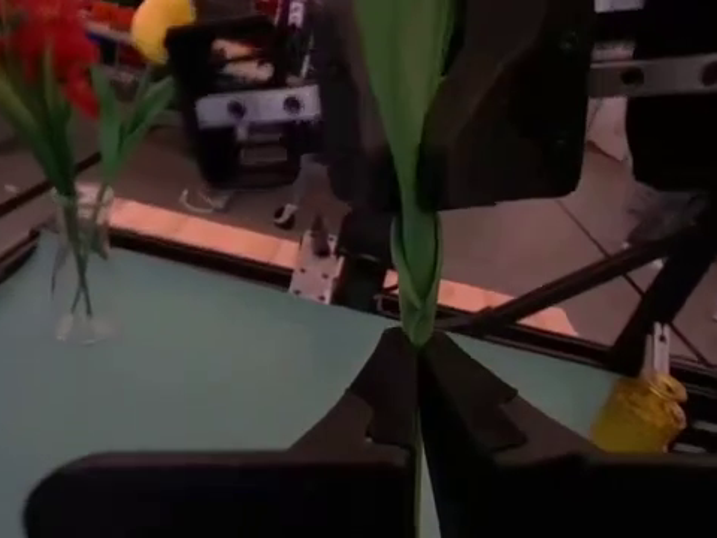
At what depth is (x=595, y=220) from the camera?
4.41 metres

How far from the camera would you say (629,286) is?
11.189 feet

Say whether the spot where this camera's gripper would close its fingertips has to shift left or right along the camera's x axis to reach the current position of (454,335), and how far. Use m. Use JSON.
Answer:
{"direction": "right", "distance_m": 0.106}

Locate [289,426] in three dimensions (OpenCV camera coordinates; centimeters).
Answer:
(-6.1, 14.0, 43.0)

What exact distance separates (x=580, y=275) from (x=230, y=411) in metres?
0.42

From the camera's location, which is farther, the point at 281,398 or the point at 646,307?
the point at 646,307

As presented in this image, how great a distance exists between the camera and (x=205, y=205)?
8.921ft

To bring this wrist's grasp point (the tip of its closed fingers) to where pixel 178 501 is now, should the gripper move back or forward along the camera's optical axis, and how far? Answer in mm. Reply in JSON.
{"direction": "back", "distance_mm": 73}

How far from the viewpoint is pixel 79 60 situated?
13.01 inches

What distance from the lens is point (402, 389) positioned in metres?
0.08

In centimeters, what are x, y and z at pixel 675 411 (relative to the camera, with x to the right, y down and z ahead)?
(32.1, 14.4, 47.0)

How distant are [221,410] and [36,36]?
1.010 feet

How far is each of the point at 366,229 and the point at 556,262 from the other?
3080 millimetres

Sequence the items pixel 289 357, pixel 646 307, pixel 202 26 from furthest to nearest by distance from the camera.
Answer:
1. pixel 646 307
2. pixel 289 357
3. pixel 202 26

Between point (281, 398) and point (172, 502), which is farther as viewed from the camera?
point (281, 398)

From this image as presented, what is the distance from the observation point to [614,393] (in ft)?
1.64

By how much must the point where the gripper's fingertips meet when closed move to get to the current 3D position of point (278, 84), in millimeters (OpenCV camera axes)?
(-40, -80, 49)

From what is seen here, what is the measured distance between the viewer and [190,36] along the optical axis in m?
0.16

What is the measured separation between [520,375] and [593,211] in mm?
4618

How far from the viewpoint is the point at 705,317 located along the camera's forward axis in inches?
125.09

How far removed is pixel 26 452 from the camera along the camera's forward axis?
1.160ft

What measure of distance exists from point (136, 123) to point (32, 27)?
3.14 inches

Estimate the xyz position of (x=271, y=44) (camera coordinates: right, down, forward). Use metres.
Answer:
(-0.028, -0.071, 0.155)

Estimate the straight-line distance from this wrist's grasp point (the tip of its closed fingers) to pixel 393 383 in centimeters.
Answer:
3.2

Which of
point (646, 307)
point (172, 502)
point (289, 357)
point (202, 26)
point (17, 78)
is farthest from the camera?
point (646, 307)

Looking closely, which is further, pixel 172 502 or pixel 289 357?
pixel 289 357
